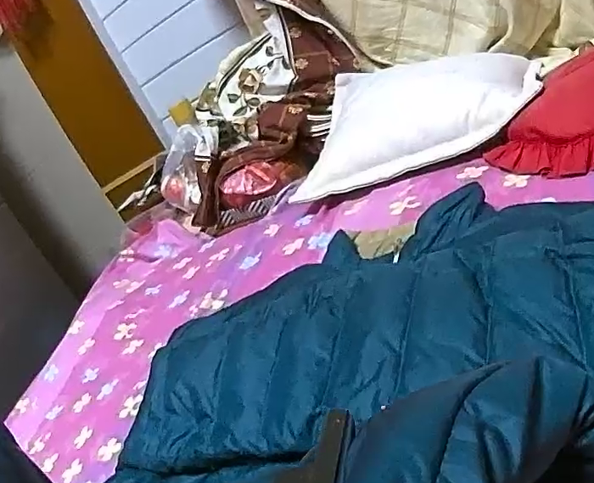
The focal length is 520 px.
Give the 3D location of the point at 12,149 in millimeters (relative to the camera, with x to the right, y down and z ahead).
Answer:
(-1124, -376, 1814)

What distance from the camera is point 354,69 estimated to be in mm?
1092

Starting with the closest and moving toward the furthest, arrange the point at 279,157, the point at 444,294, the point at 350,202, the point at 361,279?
the point at 444,294
the point at 361,279
the point at 350,202
the point at 279,157

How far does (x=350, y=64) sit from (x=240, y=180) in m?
0.343

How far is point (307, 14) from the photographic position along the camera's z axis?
1.006m

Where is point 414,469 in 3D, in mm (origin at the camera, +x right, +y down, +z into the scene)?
(19, 39, 82)

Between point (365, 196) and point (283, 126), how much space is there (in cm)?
34.0

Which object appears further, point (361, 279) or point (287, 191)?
point (287, 191)

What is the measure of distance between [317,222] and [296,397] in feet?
1.466

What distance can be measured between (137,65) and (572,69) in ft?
4.001

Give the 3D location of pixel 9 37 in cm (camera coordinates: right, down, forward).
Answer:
(-95.9, -67.4, 143.6)

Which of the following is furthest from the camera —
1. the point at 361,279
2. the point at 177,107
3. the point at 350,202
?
the point at 177,107

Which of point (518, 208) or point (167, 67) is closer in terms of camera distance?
point (518, 208)

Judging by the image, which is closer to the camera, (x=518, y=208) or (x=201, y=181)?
(x=518, y=208)

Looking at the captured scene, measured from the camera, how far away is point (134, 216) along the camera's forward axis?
133.2 centimetres

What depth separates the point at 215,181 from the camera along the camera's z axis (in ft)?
3.779

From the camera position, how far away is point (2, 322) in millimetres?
1445

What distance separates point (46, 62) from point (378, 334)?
5.165 feet

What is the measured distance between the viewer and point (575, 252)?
33.4 cm

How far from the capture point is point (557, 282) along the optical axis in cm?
31.6

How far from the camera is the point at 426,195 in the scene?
0.714 metres

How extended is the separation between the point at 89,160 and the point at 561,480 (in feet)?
5.832

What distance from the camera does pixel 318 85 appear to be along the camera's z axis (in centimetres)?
110.0
